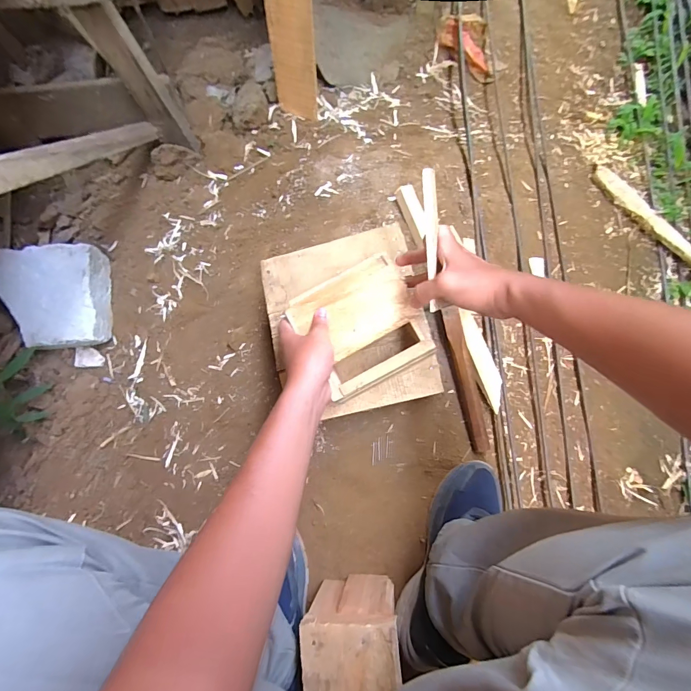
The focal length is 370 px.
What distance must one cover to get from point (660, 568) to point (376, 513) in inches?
17.56

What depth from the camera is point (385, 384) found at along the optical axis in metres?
0.54

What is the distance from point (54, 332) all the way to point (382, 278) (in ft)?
2.23

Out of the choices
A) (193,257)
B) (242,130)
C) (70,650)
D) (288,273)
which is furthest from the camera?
(242,130)

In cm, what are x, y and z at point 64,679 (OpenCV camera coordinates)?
(-17.5, 21.0, 22.7)

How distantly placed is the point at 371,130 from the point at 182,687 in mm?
910

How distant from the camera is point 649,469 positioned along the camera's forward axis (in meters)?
0.62

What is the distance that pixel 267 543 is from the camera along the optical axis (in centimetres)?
30.4

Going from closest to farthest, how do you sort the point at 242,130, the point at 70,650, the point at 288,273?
the point at 70,650 → the point at 288,273 → the point at 242,130

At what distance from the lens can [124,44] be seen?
686 mm

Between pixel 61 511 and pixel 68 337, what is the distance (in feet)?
1.10

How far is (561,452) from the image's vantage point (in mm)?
631

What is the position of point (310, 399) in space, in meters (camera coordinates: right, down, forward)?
(-0.036, 0.058, 0.389)

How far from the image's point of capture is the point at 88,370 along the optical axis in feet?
2.56

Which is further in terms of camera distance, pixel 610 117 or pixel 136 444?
pixel 610 117

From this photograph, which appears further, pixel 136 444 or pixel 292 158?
pixel 292 158

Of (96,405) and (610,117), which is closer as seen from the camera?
(96,405)

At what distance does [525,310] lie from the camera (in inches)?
13.75

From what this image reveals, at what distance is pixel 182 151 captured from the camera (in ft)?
2.70

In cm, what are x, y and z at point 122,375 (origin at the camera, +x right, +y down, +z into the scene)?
(-45.2, 6.6, 77.3)

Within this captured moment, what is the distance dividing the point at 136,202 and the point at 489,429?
0.89 m

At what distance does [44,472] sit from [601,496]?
1034 mm

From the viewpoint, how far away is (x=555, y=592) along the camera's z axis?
0.761 feet
